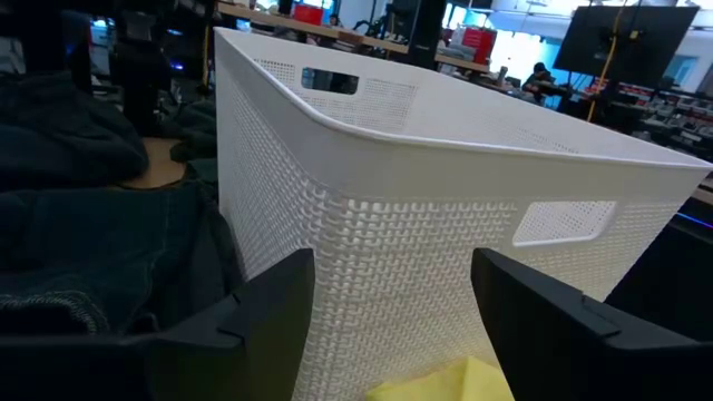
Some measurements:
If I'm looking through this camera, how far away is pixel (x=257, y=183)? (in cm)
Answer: 22.6cm
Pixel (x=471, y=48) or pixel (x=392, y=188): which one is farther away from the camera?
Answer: pixel (x=471, y=48)
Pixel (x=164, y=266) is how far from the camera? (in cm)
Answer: 24.5cm
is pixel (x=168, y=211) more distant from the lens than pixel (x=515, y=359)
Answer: yes
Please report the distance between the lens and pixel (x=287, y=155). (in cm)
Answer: 17.2cm
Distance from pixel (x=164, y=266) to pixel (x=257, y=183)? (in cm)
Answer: 9.1cm
